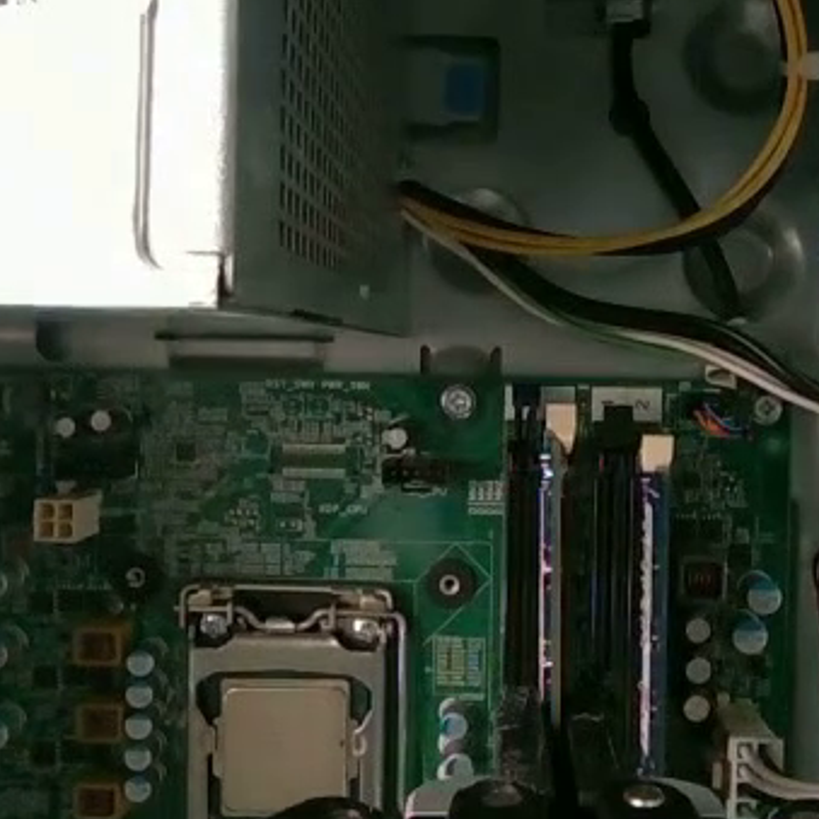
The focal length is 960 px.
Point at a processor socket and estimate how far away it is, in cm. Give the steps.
Position in the image: (295, 663)
Edges: (190, 716), (405, 709)
Apparent size = sqrt((405 - 190)**2 + (716 - 709)**2) = 215 px
Actual size ~ 5.0 cm
Depth = focal length * actual size / apparent size = 960 * 5.0 / 215 = 22.3 cm
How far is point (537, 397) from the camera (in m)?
0.223
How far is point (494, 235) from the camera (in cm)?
20.6
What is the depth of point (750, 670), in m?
0.219
